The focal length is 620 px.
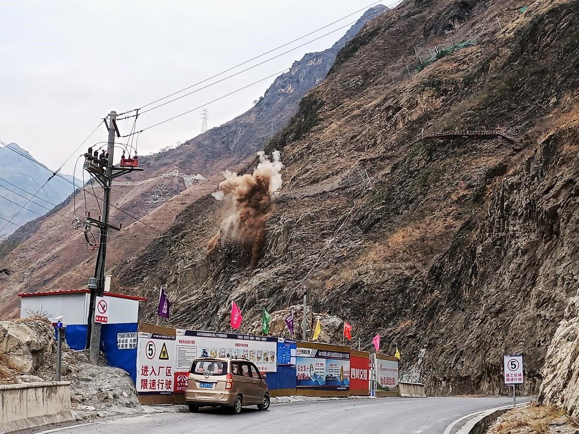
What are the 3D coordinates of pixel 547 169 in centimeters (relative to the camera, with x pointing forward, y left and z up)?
(3547, -1469, 268)

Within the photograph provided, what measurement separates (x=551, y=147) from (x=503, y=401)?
55.1 feet

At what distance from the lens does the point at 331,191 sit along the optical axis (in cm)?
6550

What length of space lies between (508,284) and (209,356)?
22.3 metres

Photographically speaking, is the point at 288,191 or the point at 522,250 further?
the point at 288,191

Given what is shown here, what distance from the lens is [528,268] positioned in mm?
34594

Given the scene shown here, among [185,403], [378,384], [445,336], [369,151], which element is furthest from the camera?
[369,151]

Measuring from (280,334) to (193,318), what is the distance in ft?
63.7

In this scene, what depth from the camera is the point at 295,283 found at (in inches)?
2099

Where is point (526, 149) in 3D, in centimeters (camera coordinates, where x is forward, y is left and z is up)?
(4319, -1643, 467)

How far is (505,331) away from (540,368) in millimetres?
4366

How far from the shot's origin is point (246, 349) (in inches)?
842

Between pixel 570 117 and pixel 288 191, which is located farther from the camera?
pixel 288 191

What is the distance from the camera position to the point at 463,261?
42031 mm

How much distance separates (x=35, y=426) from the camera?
11.9 m

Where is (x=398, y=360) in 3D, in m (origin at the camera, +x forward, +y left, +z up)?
(38.31, -6.71, -8.84)

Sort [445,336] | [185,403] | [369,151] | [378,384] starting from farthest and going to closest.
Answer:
[369,151]
[445,336]
[378,384]
[185,403]

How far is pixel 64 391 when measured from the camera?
13609mm

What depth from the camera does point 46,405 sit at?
41.5 feet

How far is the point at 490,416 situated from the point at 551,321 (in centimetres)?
1659

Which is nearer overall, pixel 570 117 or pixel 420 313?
pixel 570 117

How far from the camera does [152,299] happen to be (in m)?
71.9

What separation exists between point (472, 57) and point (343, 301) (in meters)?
37.5
